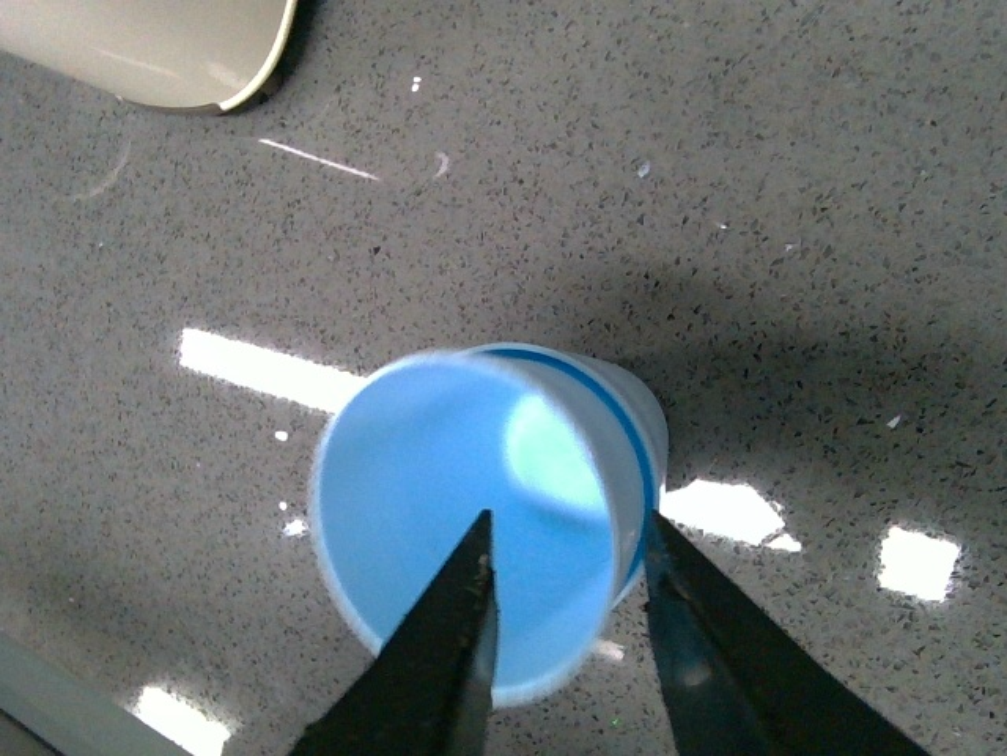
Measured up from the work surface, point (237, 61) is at 30 mm.
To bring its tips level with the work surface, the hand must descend 136 mm.
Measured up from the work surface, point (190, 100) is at 28 mm.
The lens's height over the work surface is 229 mm.
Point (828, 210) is 0 mm above the work surface.
